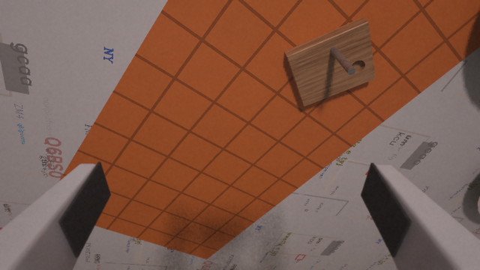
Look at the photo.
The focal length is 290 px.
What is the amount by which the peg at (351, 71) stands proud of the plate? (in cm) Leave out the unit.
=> 3.9
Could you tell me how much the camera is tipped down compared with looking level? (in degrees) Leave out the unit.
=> 51
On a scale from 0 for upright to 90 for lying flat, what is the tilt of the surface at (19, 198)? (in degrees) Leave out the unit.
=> 90
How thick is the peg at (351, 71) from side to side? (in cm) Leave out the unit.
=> 0.6
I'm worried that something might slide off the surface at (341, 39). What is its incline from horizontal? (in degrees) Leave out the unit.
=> 0
